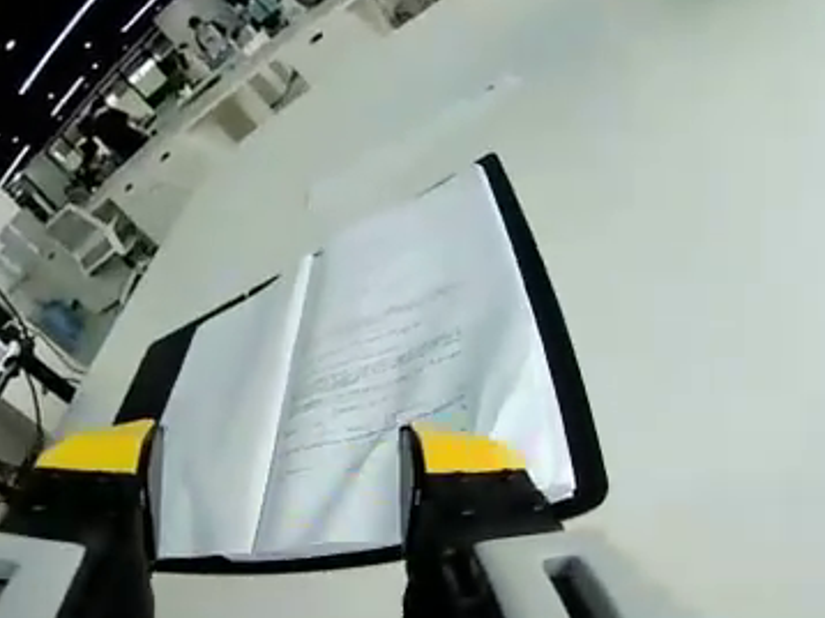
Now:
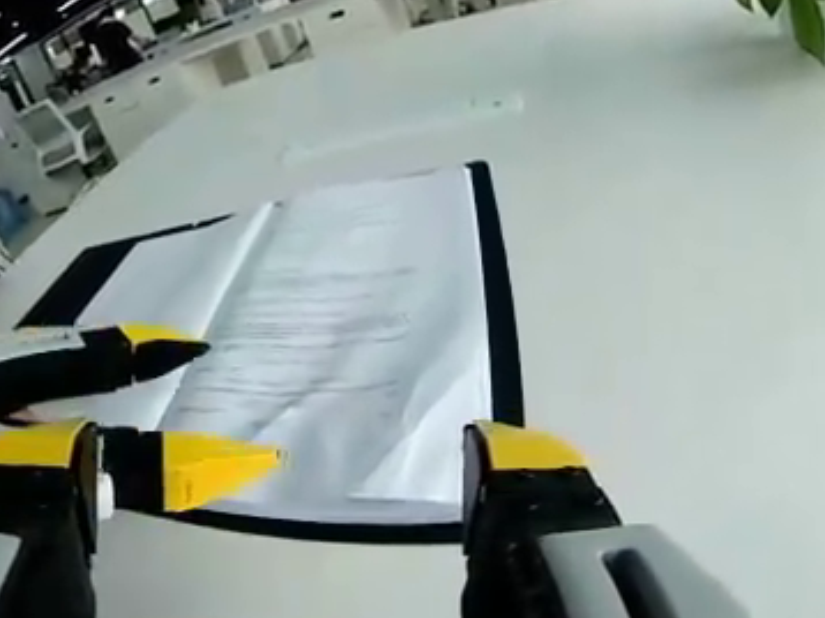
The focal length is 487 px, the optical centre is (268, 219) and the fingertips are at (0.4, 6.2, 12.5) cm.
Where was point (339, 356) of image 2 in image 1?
[409, 386]
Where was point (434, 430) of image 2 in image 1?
[508, 430]
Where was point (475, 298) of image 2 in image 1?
[518, 296]
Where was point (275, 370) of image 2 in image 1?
[355, 415]
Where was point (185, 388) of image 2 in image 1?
[280, 453]
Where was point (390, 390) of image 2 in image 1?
[461, 406]
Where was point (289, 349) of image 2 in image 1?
[362, 392]
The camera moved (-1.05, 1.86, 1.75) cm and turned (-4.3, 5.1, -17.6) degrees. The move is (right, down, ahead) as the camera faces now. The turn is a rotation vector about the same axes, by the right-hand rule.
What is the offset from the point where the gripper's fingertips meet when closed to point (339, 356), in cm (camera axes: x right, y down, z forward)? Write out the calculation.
In image 1: (409, 386)
Lens distortion: too large to triangulate
Depth ≈ 26.0 cm
Right of the camera ≈ 3.9 cm
Down from the camera ≈ 7.5 cm
From the fingertips = (right, down, depth) - fingertips = (3.9, 7.5, 26.0) - (0.4, 6.2, 12.5) = (3.5, 1.3, 13.5) cm
Would closing now pinch that exact spot? no
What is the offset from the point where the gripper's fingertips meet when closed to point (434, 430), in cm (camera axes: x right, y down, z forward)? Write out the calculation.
In image 1: (508, 430)
Lens distortion: too large to triangulate
Depth ≈ 19.0 cm
Right of the camera ≈ 7.2 cm
Down from the camera ≈ 9.2 cm
From the fingertips = (right, down, depth) - fingertips = (7.2, 9.2, 19.0) - (0.4, 6.2, 12.5) = (6.8, 3.0, 6.5) cm
Would closing now pinch that exact spot? no
